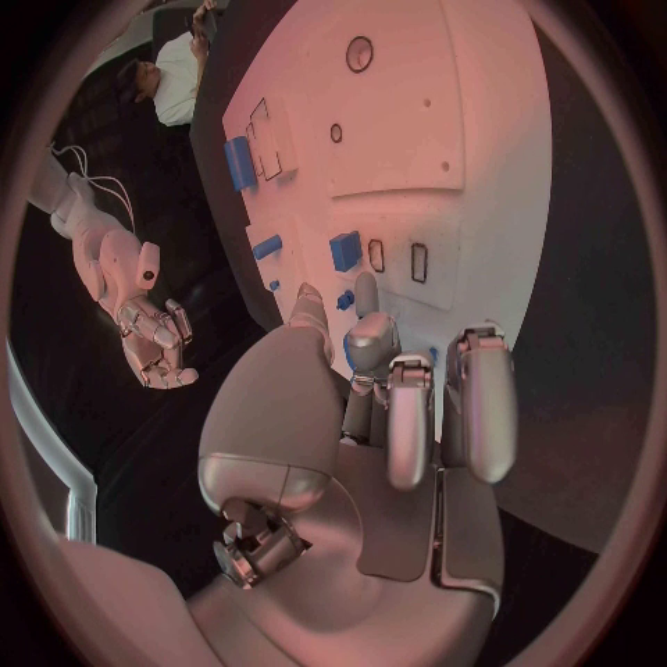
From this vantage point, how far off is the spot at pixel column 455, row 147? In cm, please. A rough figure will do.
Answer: 7
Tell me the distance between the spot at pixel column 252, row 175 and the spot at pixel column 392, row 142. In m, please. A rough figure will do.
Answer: 0.21
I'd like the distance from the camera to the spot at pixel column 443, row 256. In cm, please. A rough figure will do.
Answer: 11
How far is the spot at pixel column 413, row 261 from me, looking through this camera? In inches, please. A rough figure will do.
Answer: 5
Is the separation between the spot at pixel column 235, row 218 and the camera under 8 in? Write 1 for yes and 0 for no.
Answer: 0
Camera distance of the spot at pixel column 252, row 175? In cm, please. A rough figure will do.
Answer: 21
